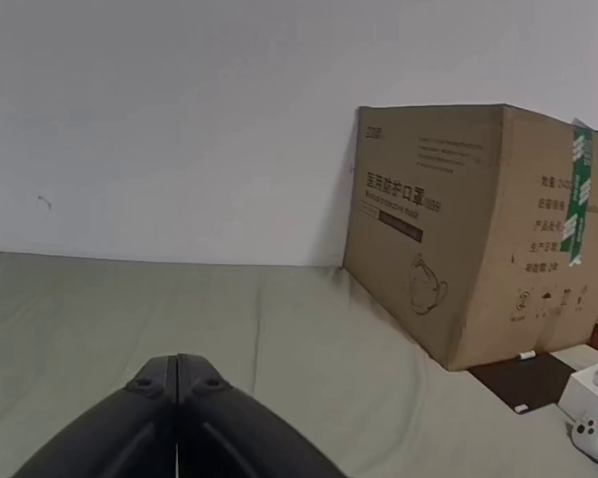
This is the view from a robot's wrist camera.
### camera to the surface at 312,199 distance pls
[millimeters]
around 1207 mm

### Compute the depth of the surface at 219,227 in camera coordinates. [millimeters]
around 1141 mm

### Range to the surface at 511,69, in millimeters?
around 1270 mm

### Hey, which is nearer the camera, the surface at 100,52 or the surface at 2,327?
the surface at 2,327

### How far is the surface at 346,310 from me, looking through this camera, in millimeters?
around 959 mm

### Estimate the distance from the camera to the surface at 445,244. [millimeters]
around 801 mm

### In the actual world, the surface at 445,244 is how far from the surface at 2,327, in millimeters?
around 890 mm

### In the actual world, the surface at 346,310 is how far from the surface at 312,199, in millimeters?
around 387 mm

